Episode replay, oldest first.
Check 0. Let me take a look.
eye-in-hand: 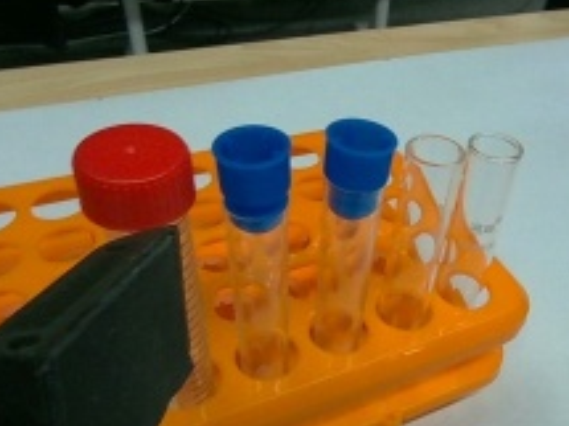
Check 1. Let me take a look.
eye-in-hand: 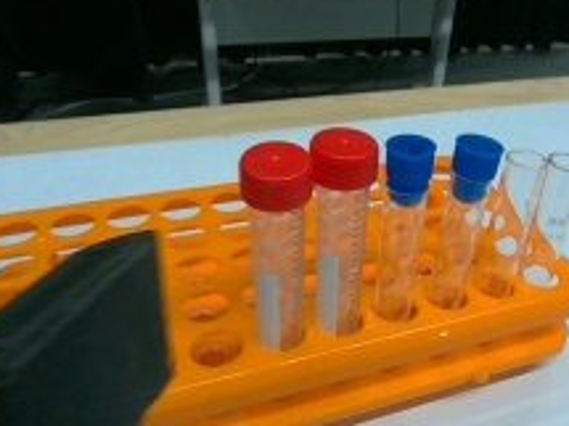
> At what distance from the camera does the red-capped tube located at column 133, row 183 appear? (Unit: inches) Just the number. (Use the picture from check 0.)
4.1
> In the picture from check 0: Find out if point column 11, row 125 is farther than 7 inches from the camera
yep
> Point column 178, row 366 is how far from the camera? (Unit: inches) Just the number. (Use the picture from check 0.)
3.7
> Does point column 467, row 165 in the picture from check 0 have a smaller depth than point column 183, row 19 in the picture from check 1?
yep
